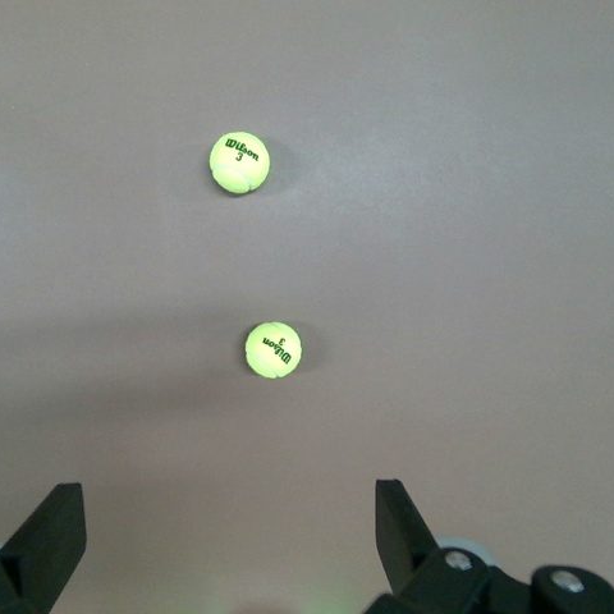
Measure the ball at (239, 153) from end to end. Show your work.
Real span ~ 6.8 cm
Opposite edges: (239, 132), (239, 193)
Span in pixels = 193 - 132 = 61 px
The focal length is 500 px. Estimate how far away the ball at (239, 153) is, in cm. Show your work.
Distance = focal length * real span / span in pixels = 500 * 6.8 / 61 = 55.7 cm
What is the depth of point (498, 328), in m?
0.642
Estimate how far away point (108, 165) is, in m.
0.611
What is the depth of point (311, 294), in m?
0.635
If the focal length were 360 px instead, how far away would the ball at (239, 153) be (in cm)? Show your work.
Distance = focal length * real span / span in pixels = 360 * 6.8 / 61 = 40.1 cm
